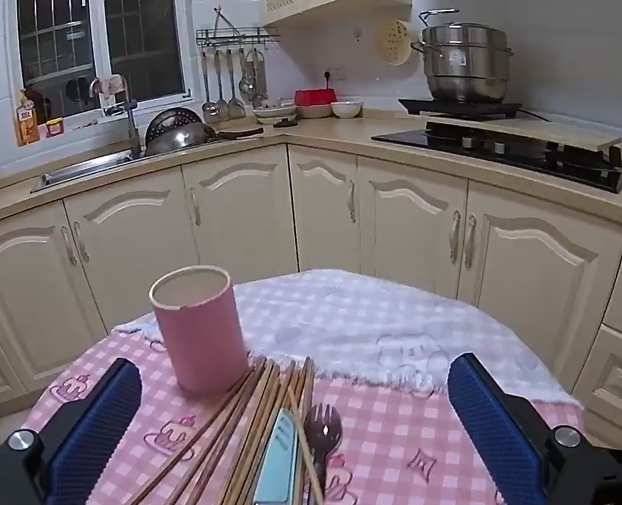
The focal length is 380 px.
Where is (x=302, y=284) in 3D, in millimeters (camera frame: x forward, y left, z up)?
(542, 13, -45)

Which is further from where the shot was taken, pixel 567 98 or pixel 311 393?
pixel 567 98

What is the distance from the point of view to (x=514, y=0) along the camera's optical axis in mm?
979

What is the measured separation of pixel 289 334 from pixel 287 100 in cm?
178.7

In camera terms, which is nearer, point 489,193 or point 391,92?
point 489,193

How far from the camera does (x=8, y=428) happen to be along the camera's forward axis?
0.990m

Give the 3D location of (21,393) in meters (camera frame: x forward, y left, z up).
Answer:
(1.071, 1.110, -0.551)

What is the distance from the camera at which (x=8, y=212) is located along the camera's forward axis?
911mm

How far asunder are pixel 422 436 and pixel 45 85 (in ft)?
6.271

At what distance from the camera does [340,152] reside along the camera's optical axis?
1.189 m

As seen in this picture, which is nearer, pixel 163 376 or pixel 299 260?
pixel 163 376

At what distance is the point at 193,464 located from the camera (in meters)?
0.274

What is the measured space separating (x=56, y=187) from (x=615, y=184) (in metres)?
1.535

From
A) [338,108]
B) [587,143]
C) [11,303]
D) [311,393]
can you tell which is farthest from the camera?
[338,108]

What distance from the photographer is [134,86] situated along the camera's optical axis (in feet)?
5.182

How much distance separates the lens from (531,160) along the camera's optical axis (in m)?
0.814

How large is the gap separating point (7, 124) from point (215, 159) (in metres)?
1.022

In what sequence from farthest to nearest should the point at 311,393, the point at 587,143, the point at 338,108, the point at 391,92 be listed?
the point at 338,108, the point at 391,92, the point at 587,143, the point at 311,393

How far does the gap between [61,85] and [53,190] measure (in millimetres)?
773

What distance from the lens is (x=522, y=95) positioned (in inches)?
44.42

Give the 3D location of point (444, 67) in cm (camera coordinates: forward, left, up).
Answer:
(97.2, -39.7, 54.4)

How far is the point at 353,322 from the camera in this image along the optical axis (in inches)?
17.69

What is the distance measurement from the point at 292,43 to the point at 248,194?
1.048 metres
